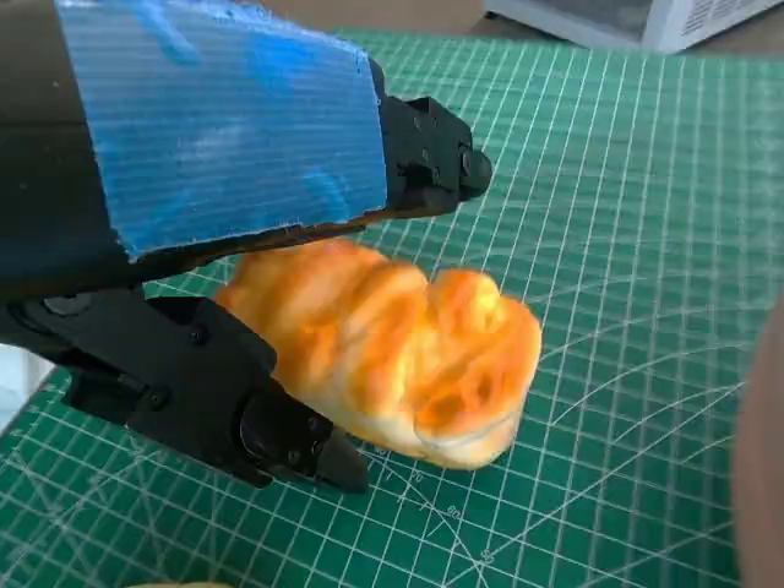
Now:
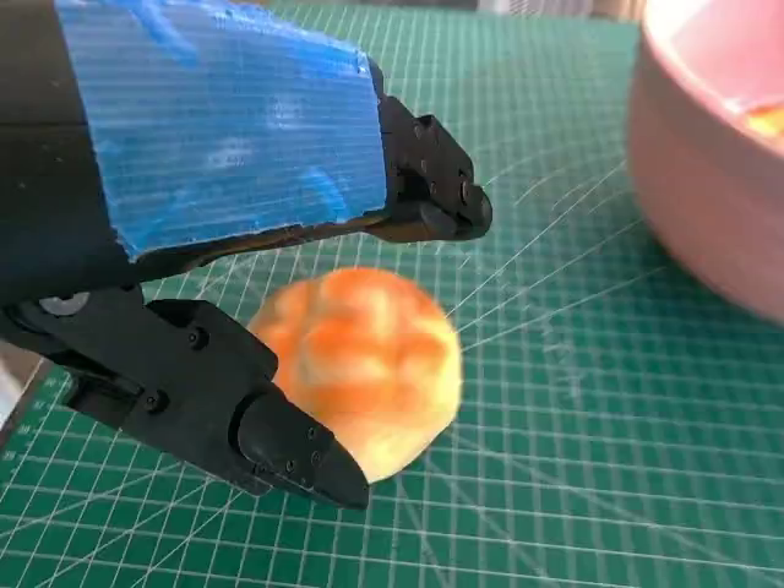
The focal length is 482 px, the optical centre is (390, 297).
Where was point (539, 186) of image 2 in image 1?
[601, 394]
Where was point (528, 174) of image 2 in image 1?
[590, 365]
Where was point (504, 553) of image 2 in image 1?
out of view
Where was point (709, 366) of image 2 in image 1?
out of view
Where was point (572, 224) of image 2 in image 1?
[638, 487]
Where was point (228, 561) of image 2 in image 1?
out of view
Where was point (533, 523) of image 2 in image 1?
out of view
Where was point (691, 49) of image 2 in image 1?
out of view
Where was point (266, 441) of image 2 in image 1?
on the gripper
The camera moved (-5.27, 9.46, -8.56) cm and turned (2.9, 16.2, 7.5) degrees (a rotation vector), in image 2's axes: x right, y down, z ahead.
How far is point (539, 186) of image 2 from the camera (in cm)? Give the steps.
In image 1: (601, 394)
Lens distortion: small
Corrected for the turn = (601, 394) rotated by (-2.9, -16.2, -7.5) degrees = (466, 393)
Parallax in y = 393 - 186 = 207 px
Pixels from centre = 393 - 297 = 96 px
Depth = (focal length * move down - pixels from centre * move ahead) / parallax = (482 * 9.46 - 96 * (-8.56)) / 207 = (4559.72 - (-821.76)) / 207 = 5381.48 / 207 = 26.0 cm
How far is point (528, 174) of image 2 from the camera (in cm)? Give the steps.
In image 1: (590, 365)
Lens distortion: small
Corrected for the turn = (590, 365) rotated by (-2.9, -16.2, -7.5) degrees = (453, 368)
Parallax in y = 368 - 174 = 194 px
Pixels from centre = 368 - 297 = 71 px
Depth = (focal length * move down - pixels from centre * move ahead) / parallax = (482 * 9.46 - 71 * (-8.56)) / 194 = (4559.72 - (-607.76)) / 194 = 5167.48 / 194 = 26.6 cm
